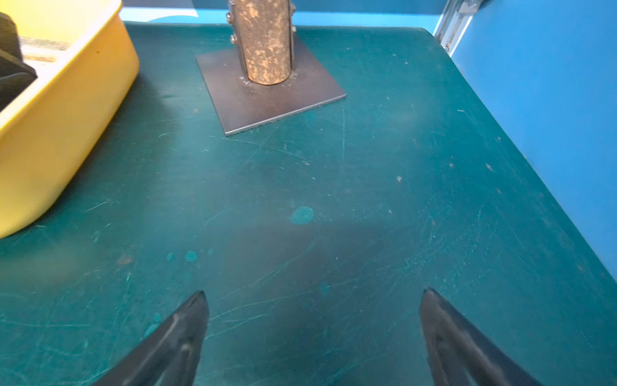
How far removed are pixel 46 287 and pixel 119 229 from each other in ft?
0.16

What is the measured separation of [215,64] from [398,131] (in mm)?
244

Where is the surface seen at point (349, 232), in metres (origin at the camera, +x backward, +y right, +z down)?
(-0.193, 0.034, 0.030)

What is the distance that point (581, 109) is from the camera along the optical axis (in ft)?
0.73

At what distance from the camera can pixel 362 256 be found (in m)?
0.18

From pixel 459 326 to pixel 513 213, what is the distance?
0.20 metres

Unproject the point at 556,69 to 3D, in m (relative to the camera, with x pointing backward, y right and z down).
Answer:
(-0.244, 0.269, -0.125)

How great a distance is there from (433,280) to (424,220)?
48mm

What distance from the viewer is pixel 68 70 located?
0.17 metres

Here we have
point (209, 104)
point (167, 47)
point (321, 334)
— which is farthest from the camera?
point (167, 47)

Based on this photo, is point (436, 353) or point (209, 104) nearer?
point (436, 353)

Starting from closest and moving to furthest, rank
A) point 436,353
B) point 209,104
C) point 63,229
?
point 436,353 → point 63,229 → point 209,104

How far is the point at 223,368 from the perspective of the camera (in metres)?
0.14

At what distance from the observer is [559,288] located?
0.18 meters

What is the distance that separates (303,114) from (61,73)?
19.9 centimetres

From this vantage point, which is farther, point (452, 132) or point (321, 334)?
point (452, 132)

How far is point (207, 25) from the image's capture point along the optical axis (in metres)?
0.35

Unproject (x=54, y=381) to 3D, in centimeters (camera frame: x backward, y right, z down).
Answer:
(-13.4, -14.3, 9.8)

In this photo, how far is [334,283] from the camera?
0.562 ft

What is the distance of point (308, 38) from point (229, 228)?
306 mm

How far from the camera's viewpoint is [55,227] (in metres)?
0.18

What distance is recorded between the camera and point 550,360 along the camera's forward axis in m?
0.16
